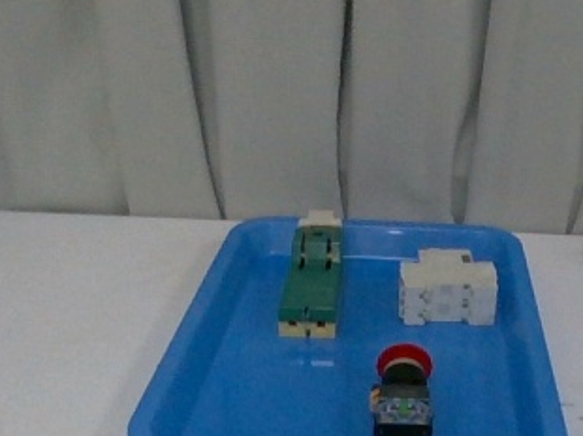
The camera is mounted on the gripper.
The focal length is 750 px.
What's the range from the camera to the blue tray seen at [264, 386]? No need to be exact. 52 centimeters
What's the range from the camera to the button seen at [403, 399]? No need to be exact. 45 centimeters
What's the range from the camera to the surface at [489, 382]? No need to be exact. 52 centimeters
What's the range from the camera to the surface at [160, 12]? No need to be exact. 67 centimeters
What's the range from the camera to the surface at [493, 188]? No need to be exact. 70 centimeters
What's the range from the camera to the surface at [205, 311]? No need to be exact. 56 centimeters
